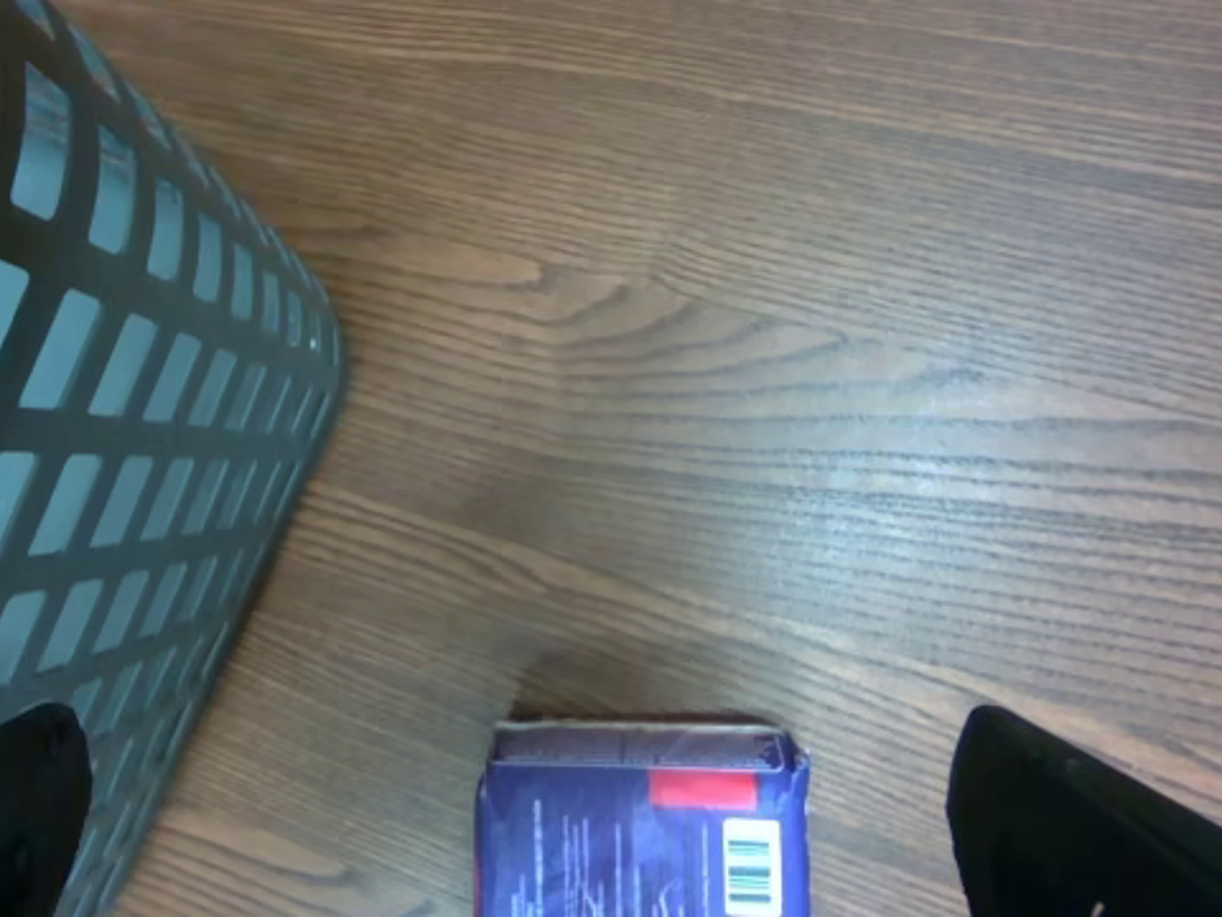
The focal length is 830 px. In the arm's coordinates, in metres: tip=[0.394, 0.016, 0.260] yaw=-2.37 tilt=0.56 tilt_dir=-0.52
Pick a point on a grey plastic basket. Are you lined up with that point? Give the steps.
Grey plastic basket: pixel (19, 368)
Where the gripper would land: (609, 586)
Gap right in the picture ≈ -0.105 m
Gap up in the picture ≈ 0.057 m
Picture right, in the arm's axes = (cos(yaw), sin(yaw)) = (cos(-2.37), sin(-2.37)) = (-0.717, -0.697)
Picture up, in the arm's axes = (-sin(yaw), cos(yaw)) = (0.697, -0.717)
Move = gap right × picture right + gap up × picture up = -0.105 × (-0.717, -0.697) + 0.057 × (0.697, -0.717) = (0.115, 0.032) m
Target = tip + move = (0.394, 0.016) + (0.115, 0.032) = (0.509, 0.048) m
Distance to move = √(0.115² + 0.032²) = 0.119 m
Lined up (within 0.02 m)? 0.119 ≥ 0.02, so no
